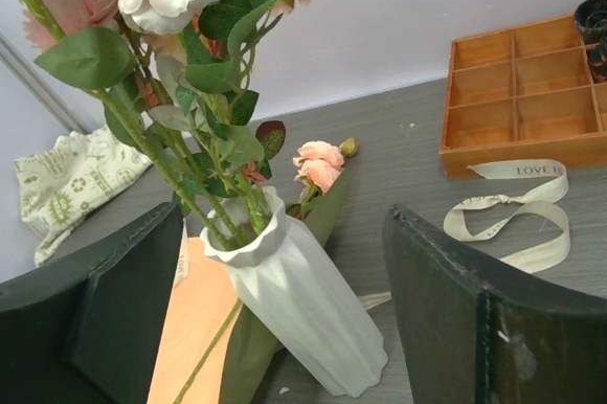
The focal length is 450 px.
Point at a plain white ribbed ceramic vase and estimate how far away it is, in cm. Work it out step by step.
Location: (291, 287)
Edges: (266, 326), (337, 269)
Size in pixels = √((337 - 266)² + (326 - 269)²) = 91 px
Physical size ≈ 7.4 cm
Depth = focal length × physical size / size in pixels = 450 × 7.4 / 91 = 36.6 cm
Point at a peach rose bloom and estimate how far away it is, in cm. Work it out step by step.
Location: (316, 151)
Edges: (298, 152), (344, 157)
Size in pixels = √((344 - 298)² + (157 - 152)²) = 46 px
Physical size ≈ 6.9 cm
Depth = focal length × physical size / size in pixels = 450 × 6.9 / 46 = 67.5 cm
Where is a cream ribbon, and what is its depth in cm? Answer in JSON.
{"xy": [543, 255], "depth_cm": 45.4}
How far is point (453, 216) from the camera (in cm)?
54.3
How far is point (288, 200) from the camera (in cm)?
70.1
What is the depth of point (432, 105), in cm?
71.5
